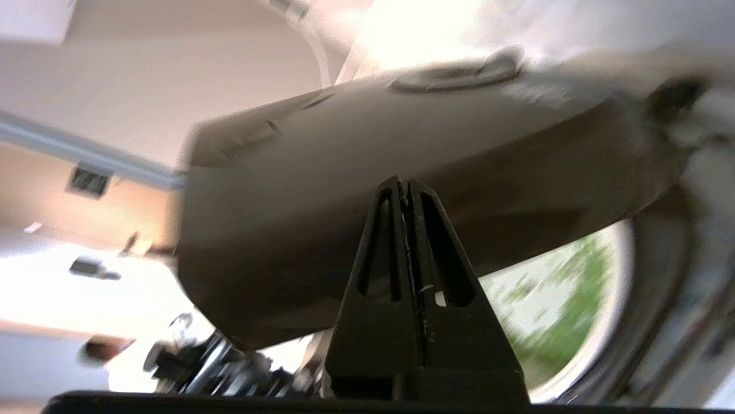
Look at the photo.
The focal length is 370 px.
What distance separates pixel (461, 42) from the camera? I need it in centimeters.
Roughly 64.6 centimeters from the viewpoint.
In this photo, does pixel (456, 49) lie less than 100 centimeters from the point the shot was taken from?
yes
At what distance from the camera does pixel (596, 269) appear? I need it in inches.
Depth: 12.1 inches.
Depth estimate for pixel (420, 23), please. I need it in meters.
About 0.690 meters from the camera.
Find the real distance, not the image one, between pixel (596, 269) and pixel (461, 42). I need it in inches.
That's roughly 18.9 inches.
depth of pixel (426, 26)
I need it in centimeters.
Approximately 68.6 centimeters.
